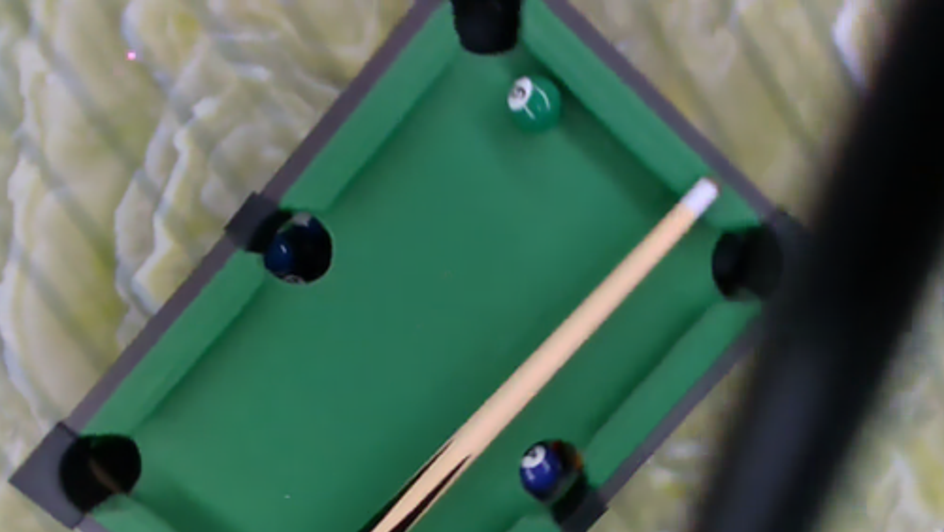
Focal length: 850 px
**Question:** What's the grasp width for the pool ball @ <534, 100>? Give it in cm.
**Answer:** around 2.5 centimetres

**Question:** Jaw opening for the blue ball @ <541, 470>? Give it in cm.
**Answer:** around 2.6 centimetres

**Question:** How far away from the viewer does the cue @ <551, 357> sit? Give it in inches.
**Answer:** around 16.4 inches

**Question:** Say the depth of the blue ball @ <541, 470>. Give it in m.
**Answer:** around 0.454 metres

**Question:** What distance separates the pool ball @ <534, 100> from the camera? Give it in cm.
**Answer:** around 40.0 centimetres

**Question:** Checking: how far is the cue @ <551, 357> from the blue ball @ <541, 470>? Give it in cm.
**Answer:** around 7.2 centimetres

